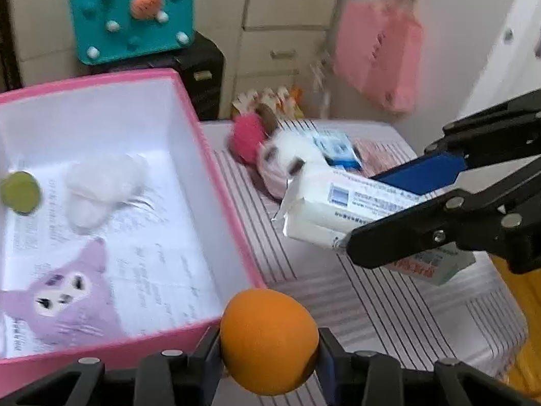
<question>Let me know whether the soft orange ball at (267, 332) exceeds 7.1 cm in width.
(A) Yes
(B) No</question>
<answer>B</answer>
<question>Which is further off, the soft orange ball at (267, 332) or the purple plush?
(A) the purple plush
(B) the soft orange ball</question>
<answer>A</answer>
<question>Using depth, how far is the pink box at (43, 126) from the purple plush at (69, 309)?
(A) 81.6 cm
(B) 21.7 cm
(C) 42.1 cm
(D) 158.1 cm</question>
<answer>B</answer>
